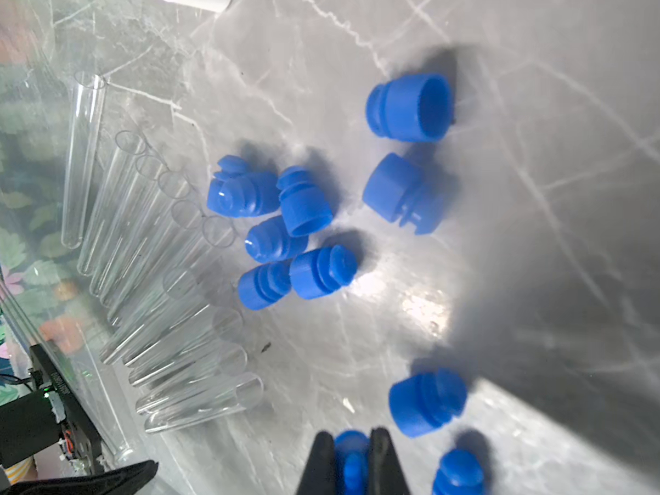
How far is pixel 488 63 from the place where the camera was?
86 mm

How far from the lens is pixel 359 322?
0.427 ft

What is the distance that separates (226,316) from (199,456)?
116mm

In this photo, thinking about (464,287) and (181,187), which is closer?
(464,287)

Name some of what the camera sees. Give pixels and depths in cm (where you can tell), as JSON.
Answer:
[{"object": "loose stoppers", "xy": [287, 240], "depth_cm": 13.1}, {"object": "stopper", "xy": [350, 481]}]

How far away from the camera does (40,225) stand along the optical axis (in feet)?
1.240

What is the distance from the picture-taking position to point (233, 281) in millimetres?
176

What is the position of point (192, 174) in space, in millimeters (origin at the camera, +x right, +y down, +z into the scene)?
(-65, -33, 179)

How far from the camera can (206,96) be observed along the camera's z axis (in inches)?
6.26

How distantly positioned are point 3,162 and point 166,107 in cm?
37.9

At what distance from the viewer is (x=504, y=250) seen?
0.093 metres

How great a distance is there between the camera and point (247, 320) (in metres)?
0.176

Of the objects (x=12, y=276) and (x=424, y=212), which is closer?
(x=424, y=212)

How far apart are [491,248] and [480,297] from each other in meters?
0.014

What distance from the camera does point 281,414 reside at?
0.570 feet

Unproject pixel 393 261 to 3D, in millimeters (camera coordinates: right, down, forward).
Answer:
(21, 4, 116)

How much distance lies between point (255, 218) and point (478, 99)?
96mm

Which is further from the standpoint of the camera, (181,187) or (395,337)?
(181,187)
